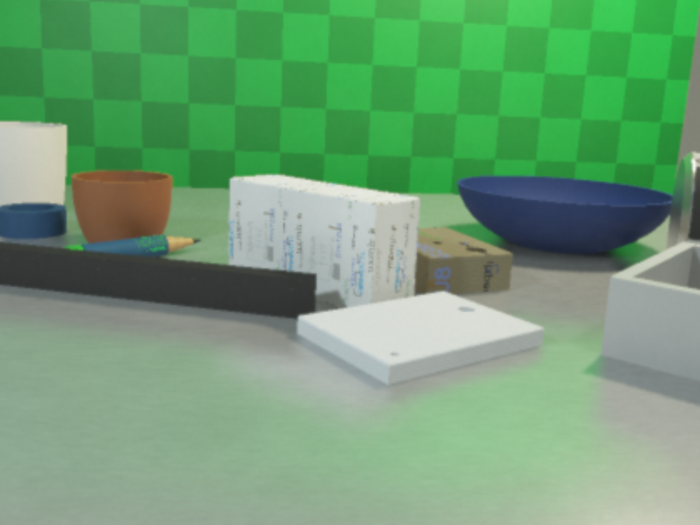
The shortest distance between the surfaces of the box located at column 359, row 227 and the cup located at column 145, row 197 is 0.076 m.
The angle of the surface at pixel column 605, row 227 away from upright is 34°.
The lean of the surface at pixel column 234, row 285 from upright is 0°.
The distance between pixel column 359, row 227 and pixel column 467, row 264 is 0.085 m.
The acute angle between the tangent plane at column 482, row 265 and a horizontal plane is 90°.
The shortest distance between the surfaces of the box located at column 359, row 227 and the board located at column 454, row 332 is 0.003 m.
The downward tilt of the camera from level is 14°.
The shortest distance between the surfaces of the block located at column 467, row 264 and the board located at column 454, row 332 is 0.020 m.
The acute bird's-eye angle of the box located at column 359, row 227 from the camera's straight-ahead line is 49°.
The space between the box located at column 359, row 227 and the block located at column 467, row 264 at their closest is 0.018 m.
